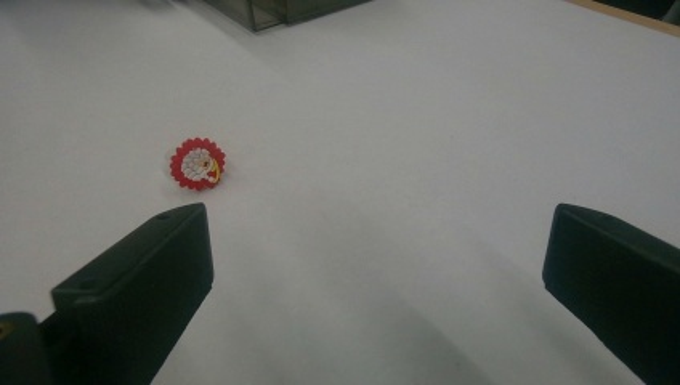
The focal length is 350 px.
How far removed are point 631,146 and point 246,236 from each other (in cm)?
21.3

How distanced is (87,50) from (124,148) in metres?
0.12

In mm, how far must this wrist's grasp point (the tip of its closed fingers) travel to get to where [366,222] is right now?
40

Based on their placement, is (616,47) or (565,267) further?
(616,47)

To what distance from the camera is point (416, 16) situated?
0.30 metres

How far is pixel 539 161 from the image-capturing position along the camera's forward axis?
0.18 m

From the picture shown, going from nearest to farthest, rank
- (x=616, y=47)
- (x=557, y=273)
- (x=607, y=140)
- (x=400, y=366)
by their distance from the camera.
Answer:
(x=557, y=273) → (x=400, y=366) → (x=607, y=140) → (x=616, y=47)

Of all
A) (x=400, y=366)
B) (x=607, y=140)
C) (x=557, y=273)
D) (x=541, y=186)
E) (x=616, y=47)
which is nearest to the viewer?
(x=557, y=273)

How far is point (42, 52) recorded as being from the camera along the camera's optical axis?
23.9cm

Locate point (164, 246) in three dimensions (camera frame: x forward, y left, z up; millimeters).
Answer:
(63, 32, -10)

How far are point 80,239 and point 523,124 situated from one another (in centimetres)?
23.0

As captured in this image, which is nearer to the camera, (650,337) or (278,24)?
(650,337)

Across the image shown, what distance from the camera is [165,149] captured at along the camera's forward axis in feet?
0.58

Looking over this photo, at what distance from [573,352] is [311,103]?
0.17m

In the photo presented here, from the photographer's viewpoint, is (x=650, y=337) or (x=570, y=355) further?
(x=570, y=355)

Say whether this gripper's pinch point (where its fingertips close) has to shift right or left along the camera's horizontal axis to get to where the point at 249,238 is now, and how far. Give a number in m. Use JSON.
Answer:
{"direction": "left", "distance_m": 0.046}

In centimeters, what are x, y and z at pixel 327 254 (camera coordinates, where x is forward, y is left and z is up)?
(14.0, 0.5, -2.5)

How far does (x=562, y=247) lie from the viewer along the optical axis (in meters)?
0.09

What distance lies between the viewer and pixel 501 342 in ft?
0.39

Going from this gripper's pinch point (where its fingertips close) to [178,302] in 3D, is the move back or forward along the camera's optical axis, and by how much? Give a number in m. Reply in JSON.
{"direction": "back", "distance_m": 0.043}

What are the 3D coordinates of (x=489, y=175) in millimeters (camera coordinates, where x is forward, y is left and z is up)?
(174, -75, 8)

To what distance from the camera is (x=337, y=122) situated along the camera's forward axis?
0.649 ft

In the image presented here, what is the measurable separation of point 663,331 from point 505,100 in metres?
0.18

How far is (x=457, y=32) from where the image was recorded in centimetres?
28.5

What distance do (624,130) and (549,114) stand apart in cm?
4.2

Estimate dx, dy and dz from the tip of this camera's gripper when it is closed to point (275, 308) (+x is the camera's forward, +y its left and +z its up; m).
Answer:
(0.012, 0.032, -0.035)

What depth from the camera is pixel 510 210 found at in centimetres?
15.9
